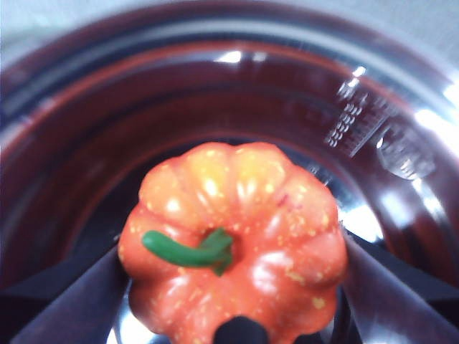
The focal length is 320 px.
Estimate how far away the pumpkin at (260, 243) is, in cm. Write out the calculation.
Actual size ≈ 7.6 cm
Endpoints: (118, 243), (344, 243)
Size in the image = 344 - 118 = 226 px
Depth = focal length * actual size / size in the image = 320 * 7.6 / 226 = 10.8 cm
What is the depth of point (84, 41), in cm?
14.8
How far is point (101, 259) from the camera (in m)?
0.10
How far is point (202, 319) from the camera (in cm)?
9.6
